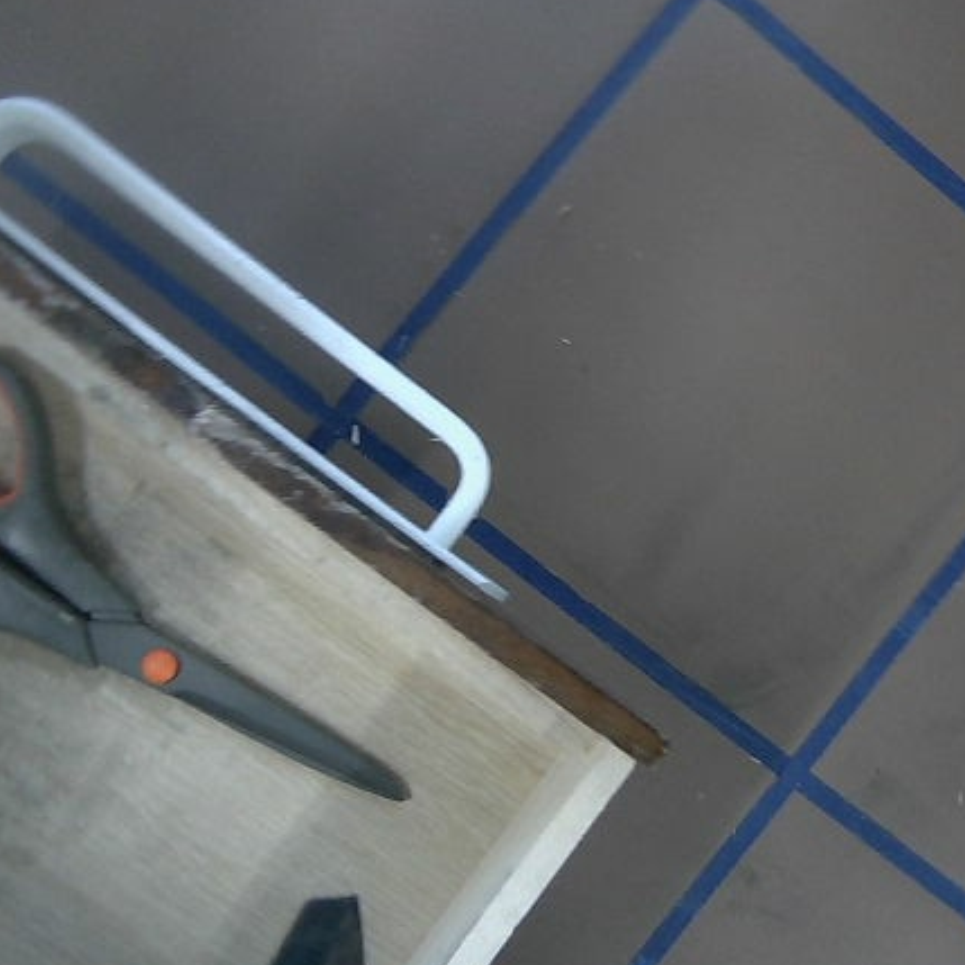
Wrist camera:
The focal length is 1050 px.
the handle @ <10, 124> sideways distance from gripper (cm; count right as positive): -16
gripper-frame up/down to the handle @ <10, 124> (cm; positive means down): -15
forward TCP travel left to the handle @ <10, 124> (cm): 12
